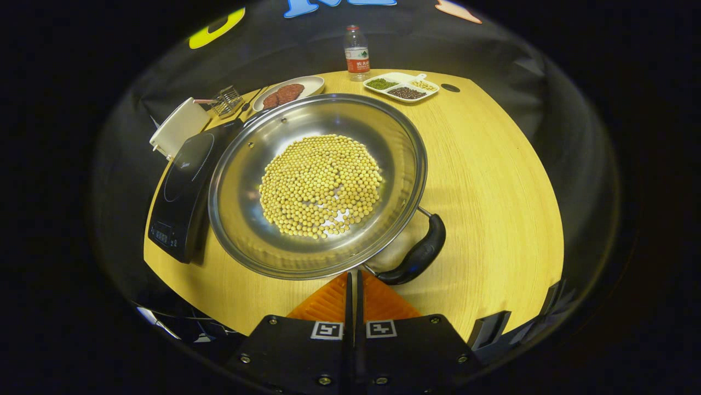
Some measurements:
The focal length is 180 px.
Which of these two is further from the camera: pixel 311,317, pixel 346,111? pixel 346,111
So how far is pixel 346,111 from pixel 288,178 (cm)? Leave out the unit. 13.5
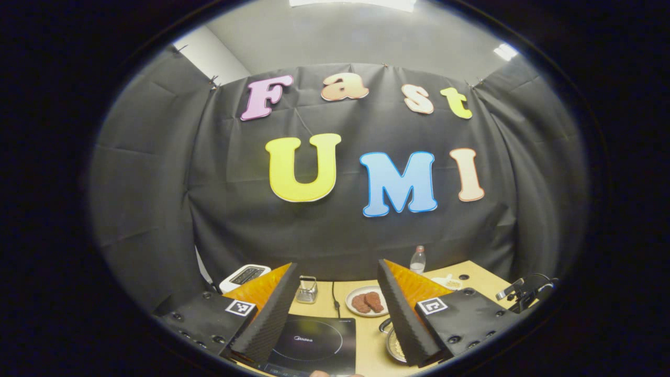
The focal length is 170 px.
So how far is pixel 439,247 from pixel 407,219 (cm)? Leave out the unit. 27.9
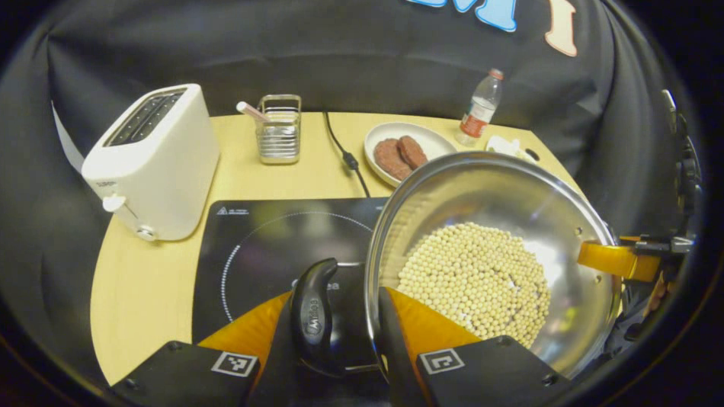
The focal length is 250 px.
So how far is pixel 181,219 from pixel 228,225 (cm)? Leave out the unit. 7.5
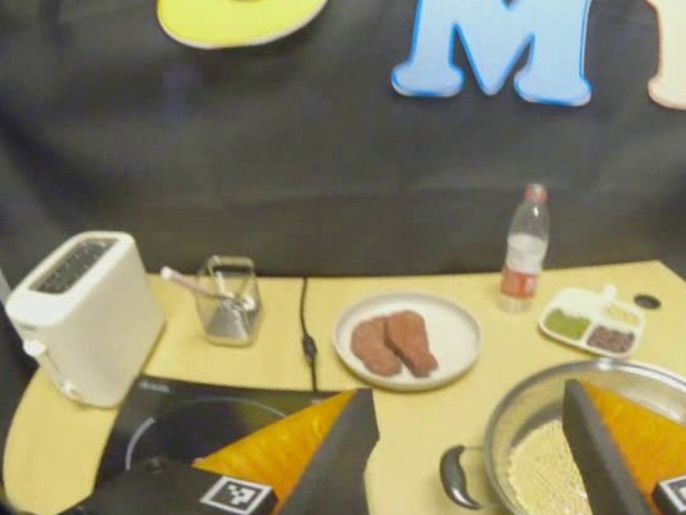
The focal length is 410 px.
So how far is pixel 213,69 from pixel 506,326 (cm)? Leave out the unit. 64.9
